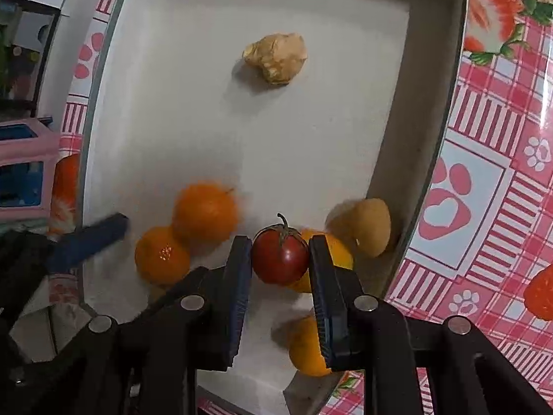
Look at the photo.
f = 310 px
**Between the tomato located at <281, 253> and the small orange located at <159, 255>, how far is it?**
8.7 centimetres

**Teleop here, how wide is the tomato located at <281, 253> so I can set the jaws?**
2.6 centimetres

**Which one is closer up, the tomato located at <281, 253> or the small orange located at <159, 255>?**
The tomato

